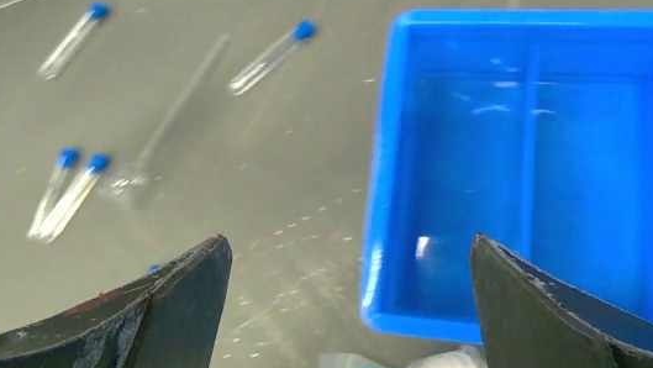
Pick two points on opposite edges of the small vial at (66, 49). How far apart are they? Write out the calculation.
Actual size ≈ 9.3 cm
Opposite edges: (43, 77), (105, 3)
Apparent size = √((105 - 43)² + (77 - 3)²) = 97 px
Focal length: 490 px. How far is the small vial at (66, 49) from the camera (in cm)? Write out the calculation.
Depth = focal length × actual size / apparent size = 490 × 9.3 / 97 = 47.0 cm
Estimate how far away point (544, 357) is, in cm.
9.1
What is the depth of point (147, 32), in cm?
44.9
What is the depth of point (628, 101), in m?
0.35
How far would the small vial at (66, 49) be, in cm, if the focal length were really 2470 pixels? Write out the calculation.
Depth = focal length × actual size / apparent size = 2470 × 9.3 / 97 = 236.8 cm
